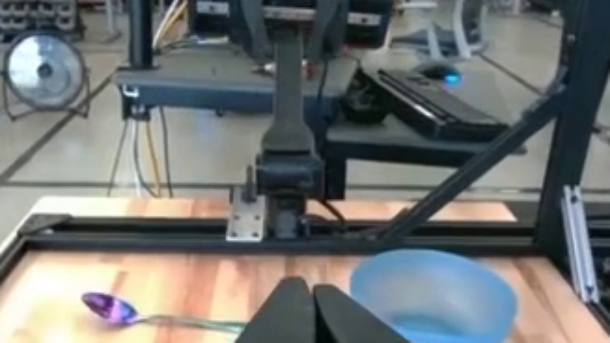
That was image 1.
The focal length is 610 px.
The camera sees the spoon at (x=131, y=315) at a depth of 64.7 centimetres.
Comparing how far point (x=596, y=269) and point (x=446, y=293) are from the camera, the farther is point (x=596, y=269).
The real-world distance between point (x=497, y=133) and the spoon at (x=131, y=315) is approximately 64.6 centimetres.
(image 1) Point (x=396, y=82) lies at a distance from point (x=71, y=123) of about 224.2 centimetres.
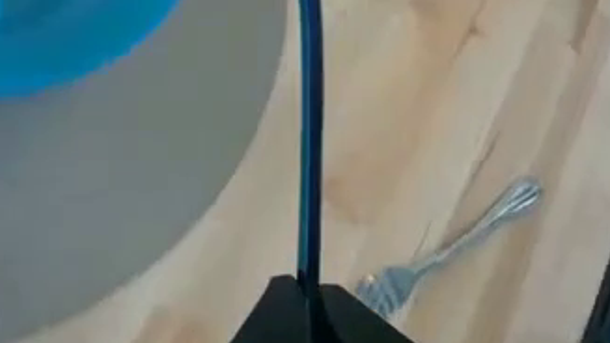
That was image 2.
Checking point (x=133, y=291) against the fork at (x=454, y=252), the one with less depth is point (x=133, y=291).
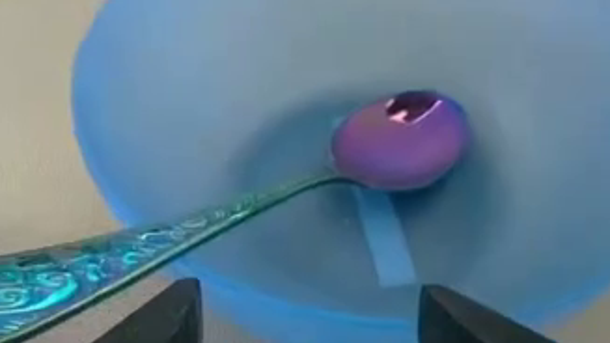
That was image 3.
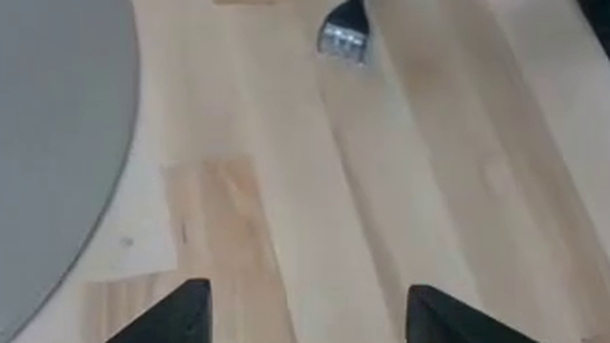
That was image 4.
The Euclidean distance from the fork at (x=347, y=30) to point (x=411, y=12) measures 4.2 centimetres.
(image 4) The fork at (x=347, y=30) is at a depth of 30.0 centimetres.
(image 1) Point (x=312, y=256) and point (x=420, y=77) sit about 57.9 centimetres from each other.
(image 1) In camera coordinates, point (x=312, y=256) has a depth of 78.8 centimetres.
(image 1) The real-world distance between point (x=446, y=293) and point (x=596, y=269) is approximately 27.7 centimetres.
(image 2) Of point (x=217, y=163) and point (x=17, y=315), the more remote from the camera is point (x=217, y=163).
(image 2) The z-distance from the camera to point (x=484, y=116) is 38.1 centimetres.
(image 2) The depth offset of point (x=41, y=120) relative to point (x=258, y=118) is -4.7 centimetres.
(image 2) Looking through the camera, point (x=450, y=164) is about 36.2 centimetres away.
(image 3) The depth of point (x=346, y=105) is 22.6 centimetres.
